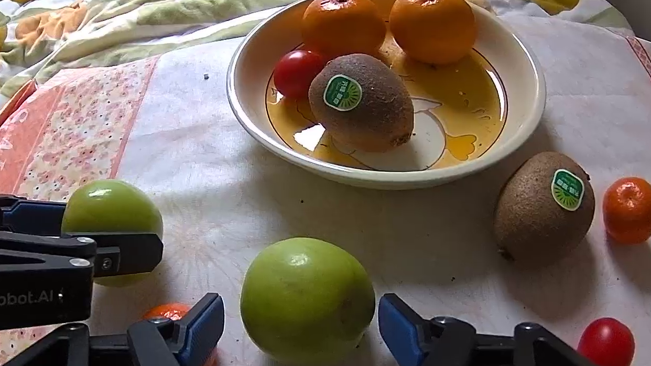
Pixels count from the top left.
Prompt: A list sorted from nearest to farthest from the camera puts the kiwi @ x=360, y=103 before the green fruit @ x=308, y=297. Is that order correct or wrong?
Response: wrong

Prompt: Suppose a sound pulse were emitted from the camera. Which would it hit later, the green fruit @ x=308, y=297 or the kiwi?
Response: the kiwi

